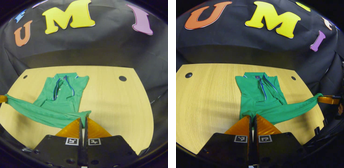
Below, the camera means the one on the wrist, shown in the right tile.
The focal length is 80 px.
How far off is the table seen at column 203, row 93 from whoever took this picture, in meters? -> about 0.282 m
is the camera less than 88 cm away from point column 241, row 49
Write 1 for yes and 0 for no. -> 1
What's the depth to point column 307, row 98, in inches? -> about 19.4 in
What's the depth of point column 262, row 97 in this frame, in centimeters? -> about 36.2 cm
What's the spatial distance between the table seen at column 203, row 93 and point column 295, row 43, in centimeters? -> about 67.4 cm
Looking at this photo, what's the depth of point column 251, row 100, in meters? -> about 0.337 m
